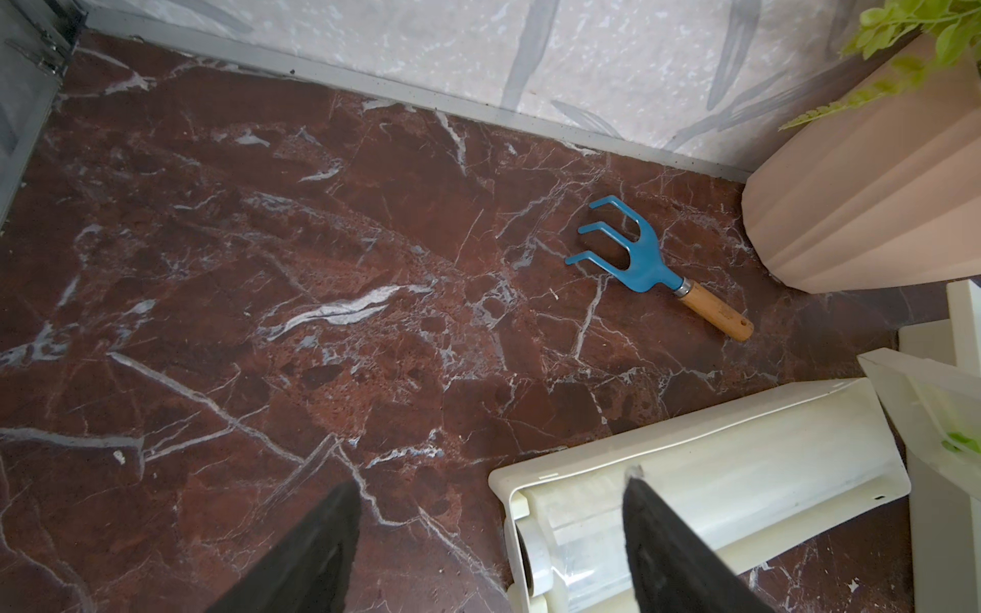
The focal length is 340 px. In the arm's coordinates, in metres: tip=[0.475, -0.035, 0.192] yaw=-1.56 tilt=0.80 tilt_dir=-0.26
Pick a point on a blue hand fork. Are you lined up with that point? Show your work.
Blue hand fork: at (645, 273)
Going straight down, the gripper lands at: (426, 446)
Error right in the picture ≈ 0.193 m
Error up in the picture ≈ 0.139 m
Picture right, in the arm's axes = (cos(yaw), sin(yaw)) = (cos(-1.56), sin(-1.56)) = (0.011, -1.000)
Picture up, in the arm's axes = (-sin(yaw), cos(yaw)) = (1.000, 0.011)
Move = error right · picture right + error up · picture up = 0.193 · (0.011, -1.000) + 0.139 · (1.000, 0.011) = (0.141, -0.191) m
Target = tip + move = (0.475, -0.035) + (0.141, -0.191) = (0.616, -0.226) m
Distance to move = √(0.141² + (-0.191)²) = 0.237 m
Lined up (within 0.02 m)? 0.237 ≥ 0.02, so no
